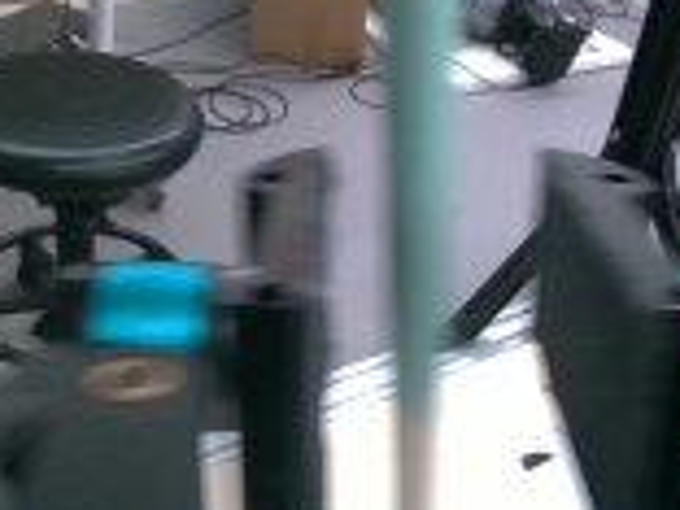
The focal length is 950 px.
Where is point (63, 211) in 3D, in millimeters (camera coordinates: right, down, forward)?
(-348, -56, 1190)

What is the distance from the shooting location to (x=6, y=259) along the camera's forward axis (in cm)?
151.2

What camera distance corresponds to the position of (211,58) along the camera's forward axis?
7.855 ft

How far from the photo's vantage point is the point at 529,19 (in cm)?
248.7

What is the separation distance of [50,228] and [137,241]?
0.136 metres

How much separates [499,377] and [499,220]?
1.399 meters

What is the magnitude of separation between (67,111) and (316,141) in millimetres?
994

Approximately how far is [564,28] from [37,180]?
5.605 ft

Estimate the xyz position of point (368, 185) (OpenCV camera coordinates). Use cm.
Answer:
(5.9, -14.7, 197.6)

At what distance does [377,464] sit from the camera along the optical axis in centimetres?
48.5

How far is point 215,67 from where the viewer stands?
235.0 cm

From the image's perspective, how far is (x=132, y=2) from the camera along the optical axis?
2638mm

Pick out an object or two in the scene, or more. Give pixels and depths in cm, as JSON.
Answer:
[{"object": "black stool", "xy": [76, 124], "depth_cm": 112.5}]

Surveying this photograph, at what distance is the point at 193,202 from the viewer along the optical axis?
6.037 feet

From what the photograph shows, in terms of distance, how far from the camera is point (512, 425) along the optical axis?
51.8 cm
